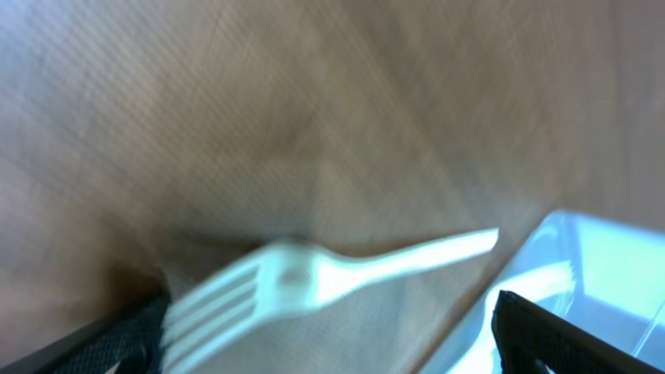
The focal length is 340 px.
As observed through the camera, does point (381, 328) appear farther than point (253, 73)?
Yes

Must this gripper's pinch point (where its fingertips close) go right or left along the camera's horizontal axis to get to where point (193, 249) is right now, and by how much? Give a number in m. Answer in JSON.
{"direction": "left", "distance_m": 0.040}

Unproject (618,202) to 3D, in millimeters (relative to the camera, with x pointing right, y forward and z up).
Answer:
(239, 279, -12)

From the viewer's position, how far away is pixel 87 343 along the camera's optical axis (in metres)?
0.07

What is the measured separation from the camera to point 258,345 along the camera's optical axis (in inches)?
4.75

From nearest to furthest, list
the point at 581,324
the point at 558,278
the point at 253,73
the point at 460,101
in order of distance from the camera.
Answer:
1. the point at 253,73
2. the point at 460,101
3. the point at 558,278
4. the point at 581,324

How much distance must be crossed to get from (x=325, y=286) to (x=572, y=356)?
3.23 inches

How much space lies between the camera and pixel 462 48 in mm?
139

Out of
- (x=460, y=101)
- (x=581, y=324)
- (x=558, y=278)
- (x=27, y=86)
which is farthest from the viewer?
(x=581, y=324)

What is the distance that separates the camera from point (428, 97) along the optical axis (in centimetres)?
13.6

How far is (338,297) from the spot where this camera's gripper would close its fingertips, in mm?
42

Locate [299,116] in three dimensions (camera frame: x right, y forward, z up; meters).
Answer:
(-0.011, 0.108, 0.023)

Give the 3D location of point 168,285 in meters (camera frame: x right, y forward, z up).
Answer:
(-0.048, 0.098, -0.028)

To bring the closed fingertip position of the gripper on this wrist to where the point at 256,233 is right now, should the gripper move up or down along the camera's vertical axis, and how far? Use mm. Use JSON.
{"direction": "up", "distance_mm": 19}

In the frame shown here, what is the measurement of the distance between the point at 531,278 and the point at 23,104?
24.5cm

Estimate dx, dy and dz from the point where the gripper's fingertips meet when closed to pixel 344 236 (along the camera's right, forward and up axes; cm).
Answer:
(0.5, 3.5, 1.5)

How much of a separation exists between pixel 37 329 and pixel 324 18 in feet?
0.38

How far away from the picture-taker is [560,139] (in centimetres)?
20.2

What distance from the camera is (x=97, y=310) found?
0.294 feet

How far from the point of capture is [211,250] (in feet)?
0.34

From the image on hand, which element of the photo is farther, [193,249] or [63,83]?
[193,249]

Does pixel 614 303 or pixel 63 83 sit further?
pixel 614 303

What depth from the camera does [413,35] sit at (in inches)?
4.87

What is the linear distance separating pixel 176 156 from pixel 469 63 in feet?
0.40

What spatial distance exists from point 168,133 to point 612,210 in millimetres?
333

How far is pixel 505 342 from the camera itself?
0.09 metres

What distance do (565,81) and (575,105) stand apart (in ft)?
0.07
